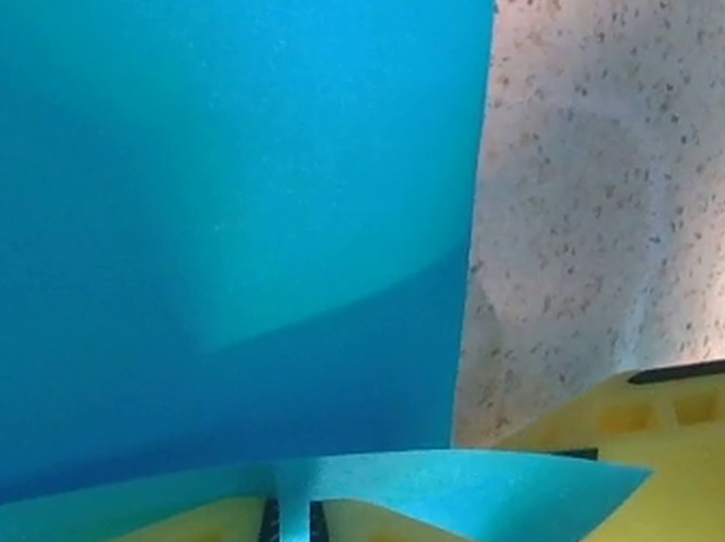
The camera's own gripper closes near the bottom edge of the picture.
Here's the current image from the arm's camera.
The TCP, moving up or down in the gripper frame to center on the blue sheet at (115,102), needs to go 4.4cm up.
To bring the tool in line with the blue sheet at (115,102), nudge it left.
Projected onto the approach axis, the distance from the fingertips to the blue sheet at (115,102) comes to 1.8cm.
